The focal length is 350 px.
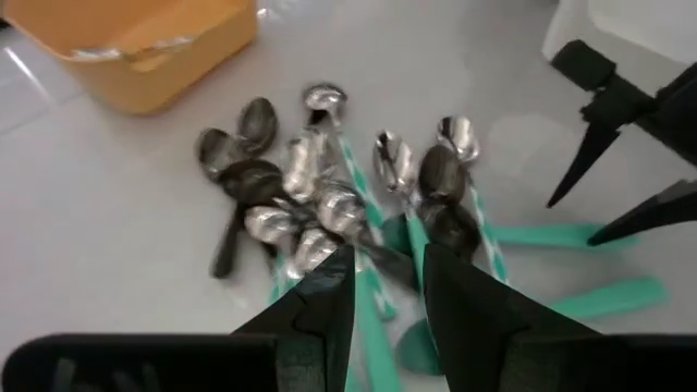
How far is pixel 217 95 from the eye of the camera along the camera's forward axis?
0.361 m

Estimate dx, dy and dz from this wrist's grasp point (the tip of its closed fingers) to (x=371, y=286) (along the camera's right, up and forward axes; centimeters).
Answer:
(0.5, -4.4, 14.5)

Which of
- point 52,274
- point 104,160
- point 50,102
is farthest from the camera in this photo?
point 50,102

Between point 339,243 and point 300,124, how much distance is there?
134 millimetres

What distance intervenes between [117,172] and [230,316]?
0.577ft

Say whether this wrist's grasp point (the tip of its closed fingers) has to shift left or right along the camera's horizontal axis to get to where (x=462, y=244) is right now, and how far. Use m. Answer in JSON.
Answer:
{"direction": "right", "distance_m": 0.073}

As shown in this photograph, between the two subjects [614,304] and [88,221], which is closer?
[614,304]

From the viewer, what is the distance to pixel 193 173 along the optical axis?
1.034 feet

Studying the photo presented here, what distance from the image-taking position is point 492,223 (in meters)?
0.289

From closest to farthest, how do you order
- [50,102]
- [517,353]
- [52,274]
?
1. [517,353]
2. [52,274]
3. [50,102]

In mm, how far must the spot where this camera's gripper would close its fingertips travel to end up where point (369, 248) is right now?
159

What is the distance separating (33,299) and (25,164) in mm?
136

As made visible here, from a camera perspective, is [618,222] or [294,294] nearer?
[294,294]

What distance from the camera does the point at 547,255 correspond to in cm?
27.5

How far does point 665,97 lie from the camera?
20.5cm

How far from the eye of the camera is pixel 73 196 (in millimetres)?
303

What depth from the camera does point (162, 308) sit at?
0.257m

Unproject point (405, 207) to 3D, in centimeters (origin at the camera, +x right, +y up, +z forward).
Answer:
(4.4, -0.7, 28.6)

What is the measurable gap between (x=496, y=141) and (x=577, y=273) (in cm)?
13.4

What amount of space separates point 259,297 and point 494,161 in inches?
9.18

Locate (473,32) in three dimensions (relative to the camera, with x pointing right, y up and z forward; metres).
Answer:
(0.142, 0.196, 0.410)

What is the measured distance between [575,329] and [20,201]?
40.3cm

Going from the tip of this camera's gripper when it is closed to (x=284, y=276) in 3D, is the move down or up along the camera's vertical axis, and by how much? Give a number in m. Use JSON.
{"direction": "down", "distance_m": 0.036}

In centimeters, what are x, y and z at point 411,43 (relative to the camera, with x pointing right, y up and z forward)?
(6.8, 17.8, 40.0)

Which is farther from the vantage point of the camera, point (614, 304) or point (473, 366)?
point (614, 304)

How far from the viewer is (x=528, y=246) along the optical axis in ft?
0.915

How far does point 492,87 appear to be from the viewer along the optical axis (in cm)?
36.6
